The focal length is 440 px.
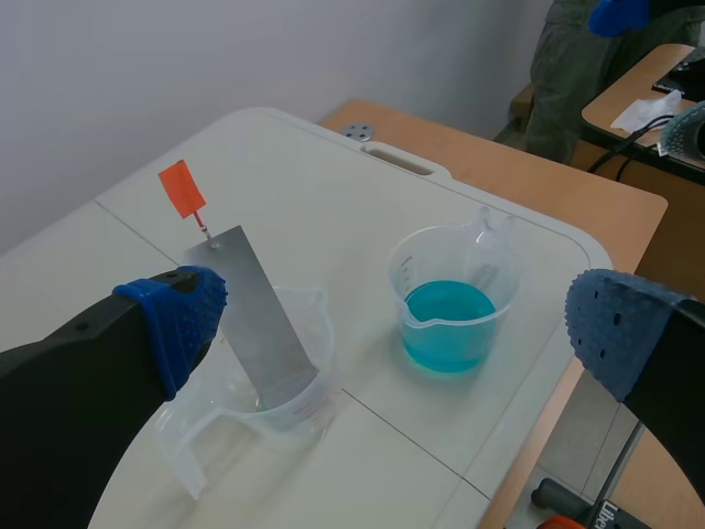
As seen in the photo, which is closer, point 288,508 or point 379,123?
point 288,508

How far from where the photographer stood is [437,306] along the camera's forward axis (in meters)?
0.363

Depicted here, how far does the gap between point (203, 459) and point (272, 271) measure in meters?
0.184

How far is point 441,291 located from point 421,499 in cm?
16.0

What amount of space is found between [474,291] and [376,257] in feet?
0.370

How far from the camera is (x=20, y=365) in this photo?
0.198 feet

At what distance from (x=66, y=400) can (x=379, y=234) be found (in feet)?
1.303

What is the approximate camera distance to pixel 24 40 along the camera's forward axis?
0.526 metres

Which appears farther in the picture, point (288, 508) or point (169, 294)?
point (288, 508)

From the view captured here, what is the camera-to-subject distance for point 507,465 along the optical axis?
0.296 m

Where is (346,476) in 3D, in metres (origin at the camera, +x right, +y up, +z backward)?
(-0.007, -0.143, -0.303)

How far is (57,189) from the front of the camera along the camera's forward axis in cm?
62.7

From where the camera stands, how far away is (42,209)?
62.3 centimetres

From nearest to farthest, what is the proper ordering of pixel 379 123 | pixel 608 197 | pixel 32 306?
pixel 32 306 → pixel 608 197 → pixel 379 123

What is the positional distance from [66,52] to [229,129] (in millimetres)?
223

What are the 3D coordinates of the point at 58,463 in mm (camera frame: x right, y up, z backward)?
(-47, -30, -68)

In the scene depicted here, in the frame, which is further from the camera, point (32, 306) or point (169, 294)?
point (32, 306)

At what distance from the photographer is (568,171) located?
809 millimetres

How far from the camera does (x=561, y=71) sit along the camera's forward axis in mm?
1219

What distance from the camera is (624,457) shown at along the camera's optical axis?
0.489 m

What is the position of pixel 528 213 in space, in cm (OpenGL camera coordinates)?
(18.0, 6.3, -45.2)

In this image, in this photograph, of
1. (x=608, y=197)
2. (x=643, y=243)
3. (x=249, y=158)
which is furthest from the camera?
(x=608, y=197)

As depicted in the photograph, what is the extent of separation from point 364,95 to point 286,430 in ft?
3.055
